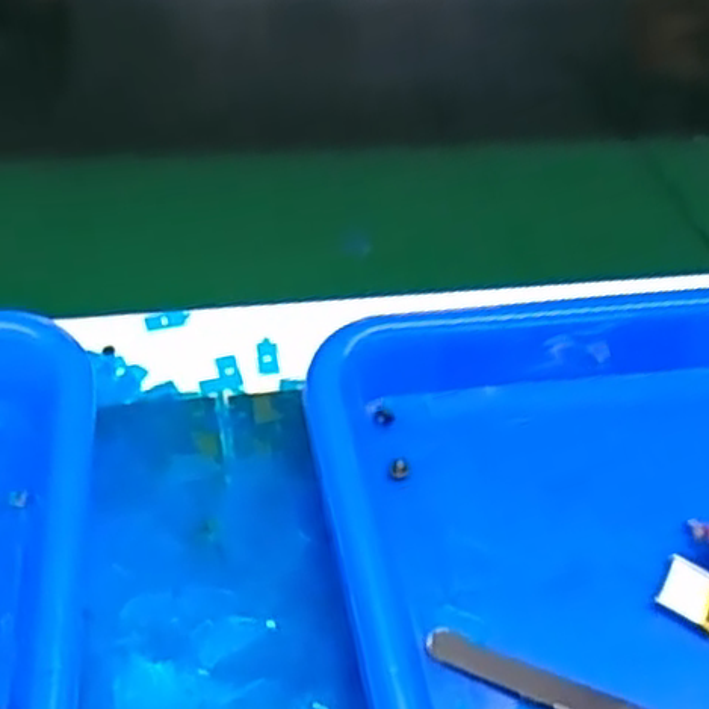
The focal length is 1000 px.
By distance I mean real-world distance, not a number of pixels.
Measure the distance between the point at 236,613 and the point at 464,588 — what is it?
71 millimetres

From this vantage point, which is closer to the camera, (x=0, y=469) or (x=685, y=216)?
(x=0, y=469)

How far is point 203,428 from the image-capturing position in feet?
1.130

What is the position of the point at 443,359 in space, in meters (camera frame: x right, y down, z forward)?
(0.031, 0.002, 0.347)

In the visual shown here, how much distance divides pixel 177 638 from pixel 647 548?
0.152 metres

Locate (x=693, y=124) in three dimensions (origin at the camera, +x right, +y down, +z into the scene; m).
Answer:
(0.416, -0.282, 1.229)

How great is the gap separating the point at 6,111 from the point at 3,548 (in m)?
0.805

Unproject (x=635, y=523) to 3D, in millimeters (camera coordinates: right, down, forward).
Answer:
(93, 56, 333)

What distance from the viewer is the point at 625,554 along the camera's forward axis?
0.325 metres

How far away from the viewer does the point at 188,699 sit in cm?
28.2

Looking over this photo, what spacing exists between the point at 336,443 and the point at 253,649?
0.066 metres

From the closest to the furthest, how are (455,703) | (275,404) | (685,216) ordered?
1. (455,703)
2. (275,404)
3. (685,216)

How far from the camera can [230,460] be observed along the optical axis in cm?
33.8

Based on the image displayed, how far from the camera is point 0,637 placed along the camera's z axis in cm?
28.3

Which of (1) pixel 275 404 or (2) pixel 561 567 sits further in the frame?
(1) pixel 275 404

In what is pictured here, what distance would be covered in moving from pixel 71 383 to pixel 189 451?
0.046 metres

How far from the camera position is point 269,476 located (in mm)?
336

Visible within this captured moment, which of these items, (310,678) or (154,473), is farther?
(154,473)

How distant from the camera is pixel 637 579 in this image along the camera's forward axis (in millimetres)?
317

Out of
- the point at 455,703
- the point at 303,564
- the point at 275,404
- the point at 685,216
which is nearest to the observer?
the point at 455,703

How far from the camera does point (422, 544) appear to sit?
31.9cm

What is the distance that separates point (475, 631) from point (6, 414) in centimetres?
16.6

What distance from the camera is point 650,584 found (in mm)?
314
